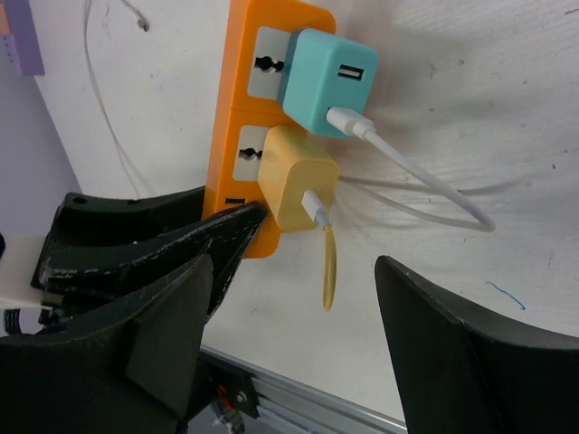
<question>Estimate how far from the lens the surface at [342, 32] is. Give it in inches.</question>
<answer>Maybe 8.4 inches.</answer>
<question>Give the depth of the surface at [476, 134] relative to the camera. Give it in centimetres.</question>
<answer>18.6 centimetres, roughly.</answer>
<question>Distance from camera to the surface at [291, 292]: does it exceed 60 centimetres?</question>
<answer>No</answer>
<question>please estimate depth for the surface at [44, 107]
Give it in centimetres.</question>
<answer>The surface at [44, 107] sits about 61.5 centimetres away.</answer>
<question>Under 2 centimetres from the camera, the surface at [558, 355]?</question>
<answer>No</answer>
